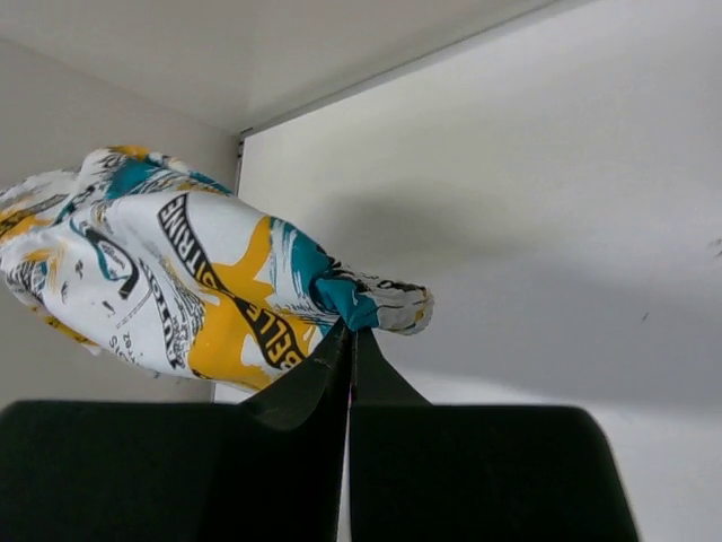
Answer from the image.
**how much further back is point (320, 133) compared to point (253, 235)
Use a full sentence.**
The range offset of point (320, 133) beyond point (253, 235) is 62.6 centimetres.

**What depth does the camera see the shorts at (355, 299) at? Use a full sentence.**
Along the camera's viewing axis, the shorts at (355, 299) are 13.1 centimetres out.

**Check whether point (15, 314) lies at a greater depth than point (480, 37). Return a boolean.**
True

